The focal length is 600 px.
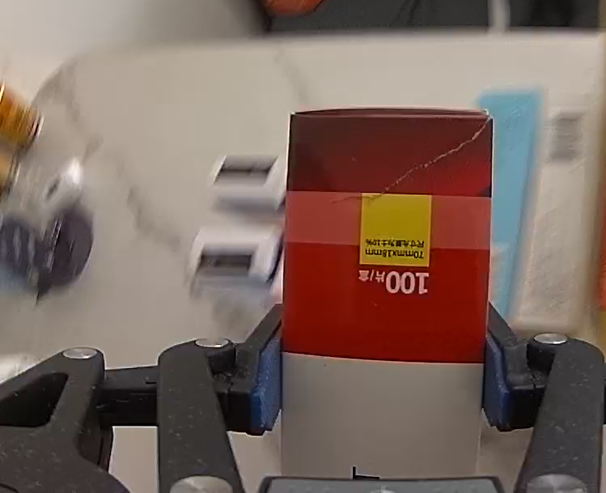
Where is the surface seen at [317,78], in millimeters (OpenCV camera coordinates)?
(11, -142, 500)

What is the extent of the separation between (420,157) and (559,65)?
0.345 meters

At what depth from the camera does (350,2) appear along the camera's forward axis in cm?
95.8

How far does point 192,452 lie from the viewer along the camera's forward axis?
70mm

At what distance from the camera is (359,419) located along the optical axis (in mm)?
117

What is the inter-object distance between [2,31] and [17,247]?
33.3cm

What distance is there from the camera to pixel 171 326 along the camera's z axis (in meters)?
0.475

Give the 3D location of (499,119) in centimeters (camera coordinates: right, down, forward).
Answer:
(10.8, -6.9, 31.7)

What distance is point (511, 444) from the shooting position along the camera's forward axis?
31.1cm

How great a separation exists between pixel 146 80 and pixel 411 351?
57.7 centimetres

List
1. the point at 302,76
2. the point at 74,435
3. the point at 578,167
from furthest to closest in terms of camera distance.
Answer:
the point at 302,76, the point at 578,167, the point at 74,435

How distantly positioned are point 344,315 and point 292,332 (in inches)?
0.44

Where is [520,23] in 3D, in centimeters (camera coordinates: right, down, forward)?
(31.3, -32.0, 79.3)

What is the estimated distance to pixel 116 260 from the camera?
535 mm

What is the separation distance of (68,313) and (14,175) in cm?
22.6

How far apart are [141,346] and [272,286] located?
0.180 m

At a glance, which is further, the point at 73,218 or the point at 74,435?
the point at 73,218

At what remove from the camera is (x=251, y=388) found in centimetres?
9.8

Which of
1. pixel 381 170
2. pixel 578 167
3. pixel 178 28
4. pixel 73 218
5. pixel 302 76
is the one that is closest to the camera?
pixel 381 170

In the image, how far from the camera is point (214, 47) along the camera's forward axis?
58.5cm

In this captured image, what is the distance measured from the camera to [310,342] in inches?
4.62

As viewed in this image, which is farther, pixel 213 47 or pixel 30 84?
pixel 30 84
